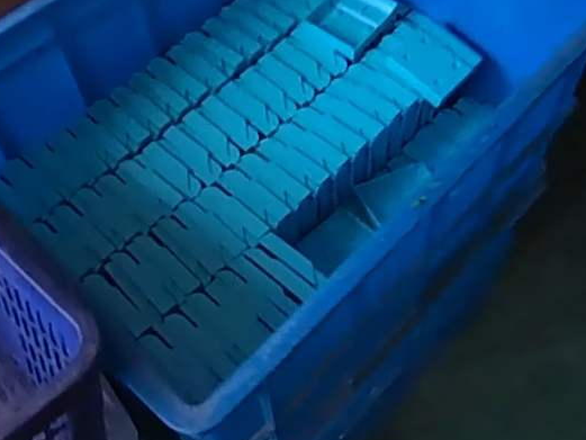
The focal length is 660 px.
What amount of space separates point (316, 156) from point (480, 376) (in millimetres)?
578

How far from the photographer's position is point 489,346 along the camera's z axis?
127.3cm

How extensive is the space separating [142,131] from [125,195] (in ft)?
0.351

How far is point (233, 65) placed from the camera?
3.258 ft

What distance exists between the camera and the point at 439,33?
3.252 ft

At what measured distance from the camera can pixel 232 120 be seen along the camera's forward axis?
95.3 cm

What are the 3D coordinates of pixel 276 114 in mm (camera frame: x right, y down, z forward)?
(-26, -155, 954)

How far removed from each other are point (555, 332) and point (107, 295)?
0.955m

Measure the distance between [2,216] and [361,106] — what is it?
1.724ft

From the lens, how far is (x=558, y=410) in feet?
4.291

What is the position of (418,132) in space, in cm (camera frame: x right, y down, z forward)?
(19.9, -14.2, 106.6)

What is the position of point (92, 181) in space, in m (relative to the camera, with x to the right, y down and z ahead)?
(-0.276, -0.054, 0.898)

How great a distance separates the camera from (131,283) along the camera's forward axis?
817 mm

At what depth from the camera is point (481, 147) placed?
2.232 feet

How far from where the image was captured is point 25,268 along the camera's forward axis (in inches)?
22.67

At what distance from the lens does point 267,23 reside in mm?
1036

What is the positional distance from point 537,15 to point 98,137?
63.9 centimetres

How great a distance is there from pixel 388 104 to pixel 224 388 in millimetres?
544
